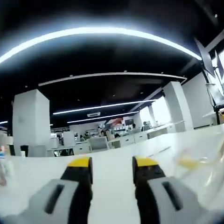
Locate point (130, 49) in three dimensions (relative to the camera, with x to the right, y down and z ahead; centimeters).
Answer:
(44.9, -154.3, 206.0)

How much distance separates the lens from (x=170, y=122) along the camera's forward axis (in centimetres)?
414.4

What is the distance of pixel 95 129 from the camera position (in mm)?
4900

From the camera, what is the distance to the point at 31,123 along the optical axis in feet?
6.511

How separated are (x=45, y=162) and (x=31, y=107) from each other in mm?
2321

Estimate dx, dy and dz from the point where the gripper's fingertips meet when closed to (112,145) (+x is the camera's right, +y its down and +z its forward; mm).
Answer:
(23, 839, 2359)

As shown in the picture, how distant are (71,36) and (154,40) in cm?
191.5

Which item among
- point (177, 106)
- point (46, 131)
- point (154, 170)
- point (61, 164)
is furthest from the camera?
point (177, 106)

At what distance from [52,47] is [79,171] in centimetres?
231.3

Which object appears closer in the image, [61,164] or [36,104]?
[61,164]

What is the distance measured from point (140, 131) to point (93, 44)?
406.5 centimetres

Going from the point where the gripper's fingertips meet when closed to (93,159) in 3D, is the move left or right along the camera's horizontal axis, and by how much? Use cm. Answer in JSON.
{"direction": "left", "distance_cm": 14.1}

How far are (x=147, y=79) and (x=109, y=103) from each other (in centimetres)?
218.6

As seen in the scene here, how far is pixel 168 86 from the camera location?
3.957m

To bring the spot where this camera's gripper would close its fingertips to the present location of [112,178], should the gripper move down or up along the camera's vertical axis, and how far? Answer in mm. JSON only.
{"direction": "down", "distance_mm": 207}

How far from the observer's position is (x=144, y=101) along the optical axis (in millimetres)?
5192

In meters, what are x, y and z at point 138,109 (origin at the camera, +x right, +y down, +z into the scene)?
(1.504, -0.170, 5.380)

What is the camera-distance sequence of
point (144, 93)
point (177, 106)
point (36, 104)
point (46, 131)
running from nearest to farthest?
point (36, 104)
point (46, 131)
point (177, 106)
point (144, 93)

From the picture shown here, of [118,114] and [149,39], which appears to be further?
[118,114]

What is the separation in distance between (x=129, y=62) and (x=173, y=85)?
252.2 cm

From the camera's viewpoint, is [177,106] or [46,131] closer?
[46,131]

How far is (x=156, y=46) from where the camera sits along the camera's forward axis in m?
1.991

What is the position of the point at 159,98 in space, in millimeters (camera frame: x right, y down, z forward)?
(2723, -761, 5162)

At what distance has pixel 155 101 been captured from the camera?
205.07 inches

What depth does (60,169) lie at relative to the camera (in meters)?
0.465

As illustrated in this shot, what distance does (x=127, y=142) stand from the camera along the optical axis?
2.359 m

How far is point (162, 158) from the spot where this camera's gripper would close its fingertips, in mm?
395
